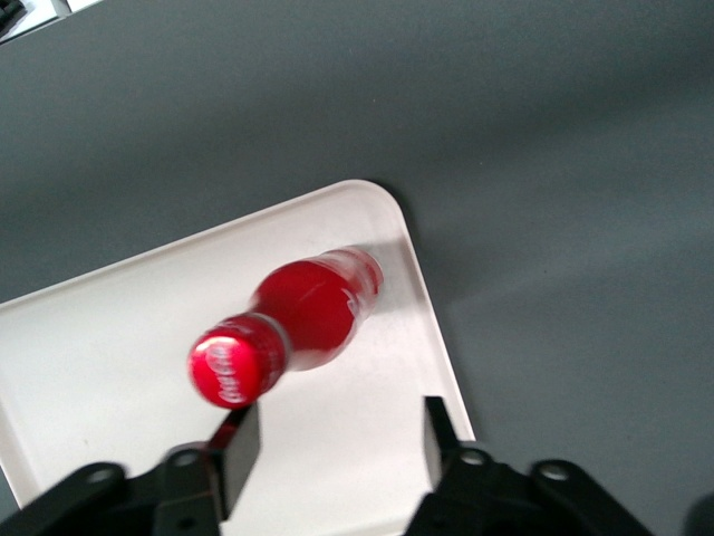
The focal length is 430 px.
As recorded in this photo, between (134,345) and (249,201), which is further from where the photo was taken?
(134,345)

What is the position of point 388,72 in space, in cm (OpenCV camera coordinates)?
(1.8, -13.3, 29.0)

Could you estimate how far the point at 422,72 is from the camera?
0.29 meters

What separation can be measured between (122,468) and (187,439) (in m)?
0.27

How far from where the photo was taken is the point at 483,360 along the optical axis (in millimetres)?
311

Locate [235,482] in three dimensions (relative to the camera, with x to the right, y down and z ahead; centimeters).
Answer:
(-3.6, 6.1, 12.2)

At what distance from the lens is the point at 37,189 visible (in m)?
0.33

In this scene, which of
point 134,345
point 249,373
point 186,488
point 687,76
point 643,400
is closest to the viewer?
point 186,488

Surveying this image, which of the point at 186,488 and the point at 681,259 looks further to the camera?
the point at 681,259

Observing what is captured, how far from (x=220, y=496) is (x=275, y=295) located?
0.08 meters

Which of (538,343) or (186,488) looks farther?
(538,343)

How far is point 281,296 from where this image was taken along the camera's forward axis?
172 mm

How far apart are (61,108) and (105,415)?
24.1 centimetres

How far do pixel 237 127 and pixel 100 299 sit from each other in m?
0.17

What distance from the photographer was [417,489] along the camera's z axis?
1.076 feet

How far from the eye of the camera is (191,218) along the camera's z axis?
0.32 metres

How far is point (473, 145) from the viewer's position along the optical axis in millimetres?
291

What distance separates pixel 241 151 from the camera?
0.31 m

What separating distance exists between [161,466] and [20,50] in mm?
357

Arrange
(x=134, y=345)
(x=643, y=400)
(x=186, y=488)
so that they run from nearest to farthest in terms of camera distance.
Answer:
(x=186, y=488), (x=643, y=400), (x=134, y=345)

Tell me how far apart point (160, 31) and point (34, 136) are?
12.6 cm

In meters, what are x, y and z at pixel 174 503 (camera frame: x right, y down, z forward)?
(-0.037, 0.046, 0.083)

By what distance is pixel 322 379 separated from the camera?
0.32m
